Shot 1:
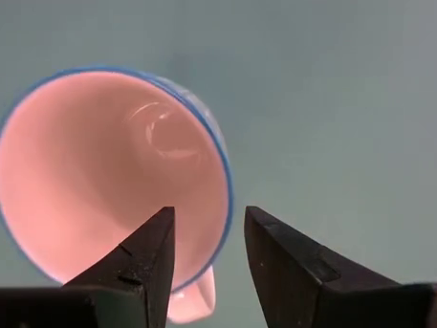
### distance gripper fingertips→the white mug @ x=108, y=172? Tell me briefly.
It measures 2.5 inches.

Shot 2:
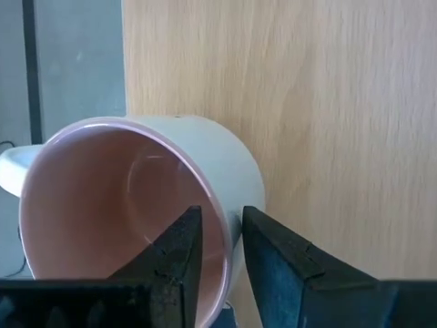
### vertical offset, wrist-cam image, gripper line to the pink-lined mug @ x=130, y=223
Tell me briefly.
Looks like 1.4 inches down.

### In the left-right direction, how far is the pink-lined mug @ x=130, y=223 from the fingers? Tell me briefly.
Approximately 1.9 inches to the left.

